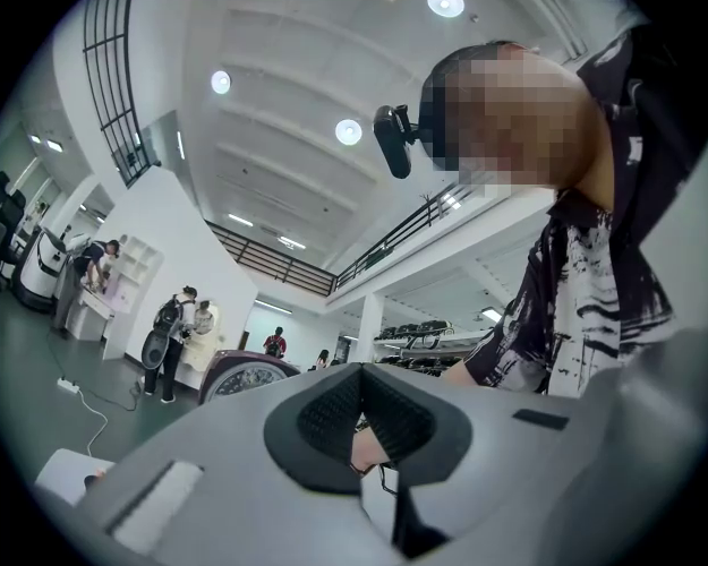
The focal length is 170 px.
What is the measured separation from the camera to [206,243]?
251.8 centimetres

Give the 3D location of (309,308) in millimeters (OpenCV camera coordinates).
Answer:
(-1201, 696, 4564)

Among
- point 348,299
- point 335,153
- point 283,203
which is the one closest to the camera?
point 348,299

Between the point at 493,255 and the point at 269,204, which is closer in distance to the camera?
the point at 493,255

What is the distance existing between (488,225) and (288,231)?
7542mm

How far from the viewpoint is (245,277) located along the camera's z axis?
2784 mm

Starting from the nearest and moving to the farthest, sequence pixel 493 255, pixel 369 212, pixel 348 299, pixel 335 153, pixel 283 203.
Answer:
pixel 493 255, pixel 348 299, pixel 335 153, pixel 369 212, pixel 283 203

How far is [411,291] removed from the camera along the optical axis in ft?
9.95

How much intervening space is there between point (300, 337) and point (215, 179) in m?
6.88

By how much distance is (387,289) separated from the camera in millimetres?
2545

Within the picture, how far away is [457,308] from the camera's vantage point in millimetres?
3266

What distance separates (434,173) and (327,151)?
9.656 feet

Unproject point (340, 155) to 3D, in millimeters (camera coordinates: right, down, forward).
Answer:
(-386, -3547, 4101)

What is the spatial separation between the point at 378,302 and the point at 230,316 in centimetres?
247.8

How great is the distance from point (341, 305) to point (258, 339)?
2917 millimetres

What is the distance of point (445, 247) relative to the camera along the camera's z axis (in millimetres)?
1689

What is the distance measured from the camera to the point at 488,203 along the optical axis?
1.22m

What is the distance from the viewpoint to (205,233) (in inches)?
99.77

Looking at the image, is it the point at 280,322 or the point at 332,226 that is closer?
the point at 280,322

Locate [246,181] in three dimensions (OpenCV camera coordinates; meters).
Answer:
(-3.926, -3.679, 5.100)

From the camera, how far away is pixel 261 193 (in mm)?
5503

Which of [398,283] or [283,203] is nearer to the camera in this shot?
[398,283]

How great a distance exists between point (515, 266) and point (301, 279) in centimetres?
482.4
